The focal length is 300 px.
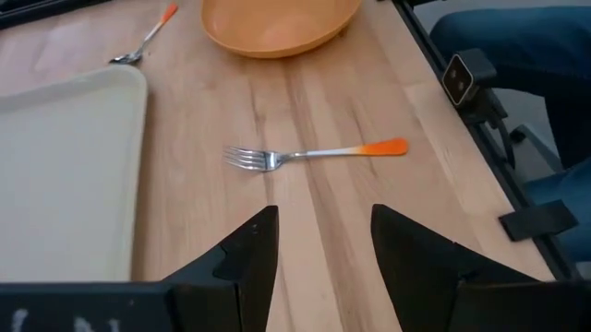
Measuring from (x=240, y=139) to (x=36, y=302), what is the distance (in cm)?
34.0

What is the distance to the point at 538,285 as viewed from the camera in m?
0.040

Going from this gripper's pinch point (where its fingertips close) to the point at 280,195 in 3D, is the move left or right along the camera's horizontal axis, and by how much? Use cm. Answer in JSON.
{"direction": "left", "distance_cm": 3.0}

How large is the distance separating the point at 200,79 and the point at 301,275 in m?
0.307

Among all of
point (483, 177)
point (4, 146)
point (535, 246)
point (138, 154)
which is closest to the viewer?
point (535, 246)

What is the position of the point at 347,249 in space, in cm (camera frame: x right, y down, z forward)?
(4.8, 7.8, 28.8)

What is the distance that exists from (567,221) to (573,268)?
0.040m

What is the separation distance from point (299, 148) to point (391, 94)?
0.433 feet

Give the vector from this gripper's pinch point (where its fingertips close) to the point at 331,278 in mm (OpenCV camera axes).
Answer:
(21, 84, 169)

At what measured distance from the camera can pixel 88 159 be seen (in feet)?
1.279

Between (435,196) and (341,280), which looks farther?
(435,196)

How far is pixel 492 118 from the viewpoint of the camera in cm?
29.5

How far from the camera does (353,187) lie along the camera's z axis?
317 mm

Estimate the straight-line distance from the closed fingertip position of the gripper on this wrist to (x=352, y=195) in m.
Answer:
0.209

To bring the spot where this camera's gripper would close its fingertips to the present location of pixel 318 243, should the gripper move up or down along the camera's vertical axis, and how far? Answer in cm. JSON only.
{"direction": "down", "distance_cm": 5.5}

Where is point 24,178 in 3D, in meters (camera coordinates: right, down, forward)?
(-0.361, 0.013, 0.390)

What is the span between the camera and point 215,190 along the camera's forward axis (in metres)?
0.341

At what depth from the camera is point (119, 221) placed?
0.339 metres

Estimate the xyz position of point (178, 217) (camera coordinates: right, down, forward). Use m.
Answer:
(-0.133, 0.054, 0.332)

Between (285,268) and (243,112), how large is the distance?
0.206 m

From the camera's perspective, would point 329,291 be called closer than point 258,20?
Yes

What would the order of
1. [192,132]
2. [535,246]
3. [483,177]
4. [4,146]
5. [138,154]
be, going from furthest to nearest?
[4,146]
[192,132]
[138,154]
[483,177]
[535,246]

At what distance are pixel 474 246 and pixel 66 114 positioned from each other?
547mm

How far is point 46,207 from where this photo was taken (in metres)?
0.364

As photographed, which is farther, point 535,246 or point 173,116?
point 173,116

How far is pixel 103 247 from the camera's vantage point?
0.327 m

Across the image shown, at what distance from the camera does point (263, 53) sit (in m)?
0.400
